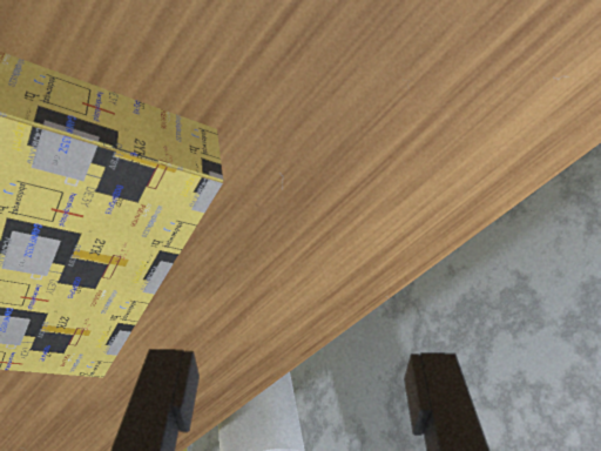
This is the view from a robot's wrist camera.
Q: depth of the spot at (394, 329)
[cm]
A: 62 cm
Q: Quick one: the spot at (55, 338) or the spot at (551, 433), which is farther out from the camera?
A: The spot at (551, 433)
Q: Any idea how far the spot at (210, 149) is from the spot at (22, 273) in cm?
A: 10 cm
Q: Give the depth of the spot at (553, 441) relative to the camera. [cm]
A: 45 cm
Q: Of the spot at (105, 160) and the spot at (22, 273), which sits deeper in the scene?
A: The spot at (22, 273)
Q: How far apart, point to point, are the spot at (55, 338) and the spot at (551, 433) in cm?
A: 42 cm
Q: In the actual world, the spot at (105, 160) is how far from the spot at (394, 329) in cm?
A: 50 cm
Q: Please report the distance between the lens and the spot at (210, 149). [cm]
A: 21 cm
